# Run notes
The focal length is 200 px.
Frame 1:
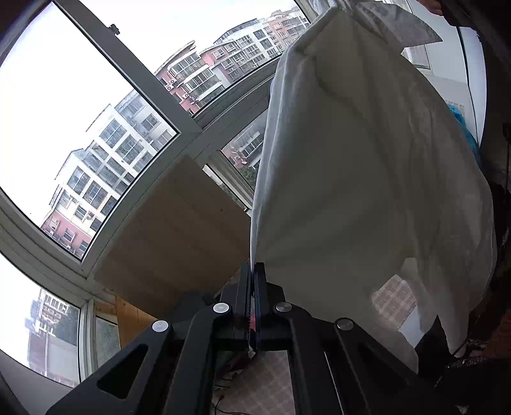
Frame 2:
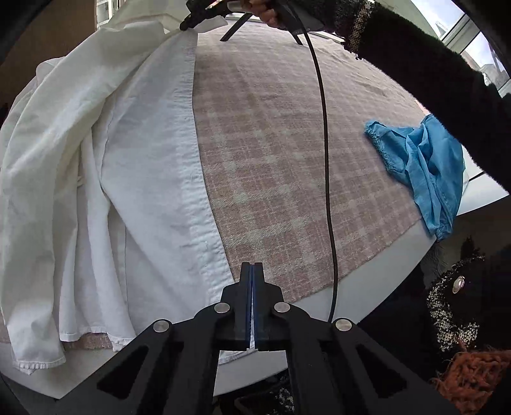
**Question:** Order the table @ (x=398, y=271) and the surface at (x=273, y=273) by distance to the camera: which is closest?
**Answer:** It looks like the surface at (x=273, y=273) is nearer.

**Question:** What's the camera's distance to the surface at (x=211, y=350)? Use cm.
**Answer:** 5.4 centimetres, roughly.

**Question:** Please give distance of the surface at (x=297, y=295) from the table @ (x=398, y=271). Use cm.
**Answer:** Somewhere around 17.8 centimetres.

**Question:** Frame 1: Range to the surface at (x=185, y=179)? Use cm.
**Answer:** Around 60.7 centimetres.

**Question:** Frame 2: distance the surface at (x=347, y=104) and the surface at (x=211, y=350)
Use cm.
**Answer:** They're about 42.9 centimetres apart.

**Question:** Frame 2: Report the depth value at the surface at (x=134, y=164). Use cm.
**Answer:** 17.2 centimetres from the camera.

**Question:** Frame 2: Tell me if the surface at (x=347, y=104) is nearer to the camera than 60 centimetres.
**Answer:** Yep.

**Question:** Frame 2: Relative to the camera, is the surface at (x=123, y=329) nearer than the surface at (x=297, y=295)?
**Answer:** Yep.

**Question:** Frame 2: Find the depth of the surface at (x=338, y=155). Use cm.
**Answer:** It's about 25.4 centimetres away.

